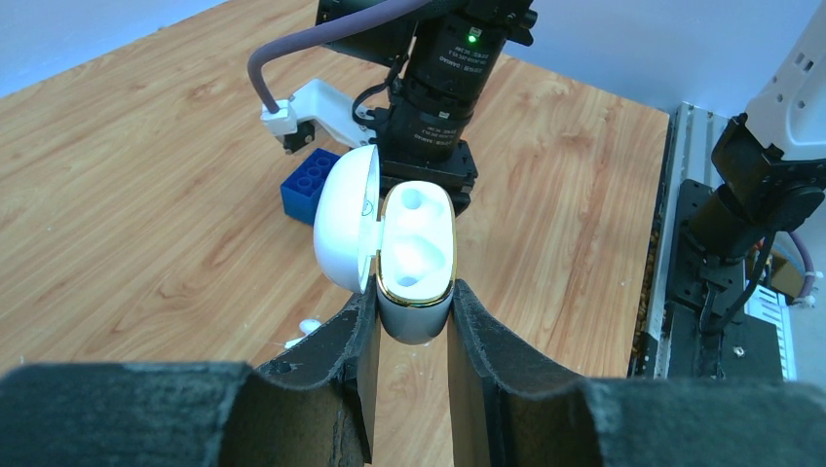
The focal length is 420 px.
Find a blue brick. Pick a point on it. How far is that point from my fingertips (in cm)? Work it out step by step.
Where the fingertips would meet: pixel (416, 286), depth ≈ 14.9 cm
Blue brick: pixel (302, 185), depth ≈ 39.1 cm
Ahead = object depth − fingertip depth = 39.1 − 14.9 = 24.2 cm
Right of the fingertips ≈ -10.8 cm
Down from the fingertips ≈ -6.6 cm
Straight-line distance = √(ahead² + right² + down²) = √(24.2² + (-10.8)² + (-6.6)²) = 27.3 cm
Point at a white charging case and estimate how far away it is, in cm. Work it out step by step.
Position in the image: (405, 235)
Opposite edges: (319, 200), (453, 285)
Size in the image = √((453 − 319)² + (285 − 200)²) = 159 px
True size ≈ 4.3 cm
Depth = focal length × true size ÷ size in the image = 420 × 4.3 ÷ 159 = 11.4 cm
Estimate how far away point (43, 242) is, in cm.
35.8
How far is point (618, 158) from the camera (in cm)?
54.5
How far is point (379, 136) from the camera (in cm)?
32.0
